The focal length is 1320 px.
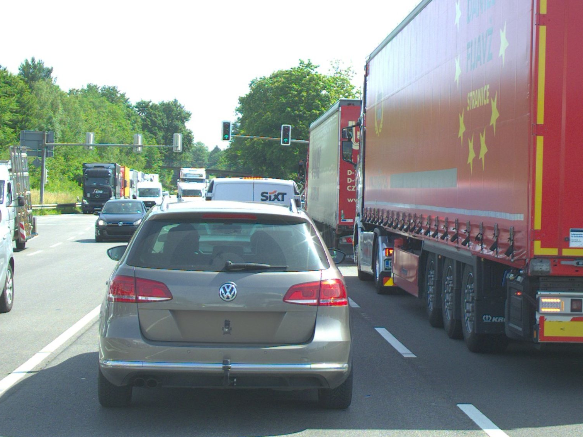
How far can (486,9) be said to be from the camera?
12.7 metres

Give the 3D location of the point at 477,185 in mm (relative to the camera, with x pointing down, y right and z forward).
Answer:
(-325, 1828, 12985)

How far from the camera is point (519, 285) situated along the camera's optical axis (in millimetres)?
11503

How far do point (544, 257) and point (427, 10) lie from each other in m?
7.50

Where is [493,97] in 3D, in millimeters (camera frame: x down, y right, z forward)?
(-1096, 1849, 12093)

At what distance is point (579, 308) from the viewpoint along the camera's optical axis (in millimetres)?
10349

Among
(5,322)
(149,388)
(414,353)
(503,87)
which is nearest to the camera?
(149,388)

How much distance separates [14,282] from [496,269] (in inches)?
258

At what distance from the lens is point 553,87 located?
32.9 feet

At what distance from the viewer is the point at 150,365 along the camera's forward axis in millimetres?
8369

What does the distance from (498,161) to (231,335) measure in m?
4.37

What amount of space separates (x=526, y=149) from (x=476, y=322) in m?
3.19

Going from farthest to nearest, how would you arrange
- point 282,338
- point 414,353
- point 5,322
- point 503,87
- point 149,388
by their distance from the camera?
point 5,322, point 414,353, point 503,87, point 149,388, point 282,338

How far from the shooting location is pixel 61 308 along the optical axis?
1761 cm

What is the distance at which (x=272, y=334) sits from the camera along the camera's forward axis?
333 inches

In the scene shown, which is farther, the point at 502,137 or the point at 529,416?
the point at 502,137

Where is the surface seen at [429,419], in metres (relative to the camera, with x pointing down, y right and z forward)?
(1.39, 0.96, 9.23)

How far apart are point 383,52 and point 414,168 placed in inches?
195

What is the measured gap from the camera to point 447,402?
9.92m

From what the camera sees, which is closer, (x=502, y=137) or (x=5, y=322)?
(x=502, y=137)

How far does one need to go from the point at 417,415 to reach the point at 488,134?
3.98m

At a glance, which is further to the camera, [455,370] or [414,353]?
[414,353]

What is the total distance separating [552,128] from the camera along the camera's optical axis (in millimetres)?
10079
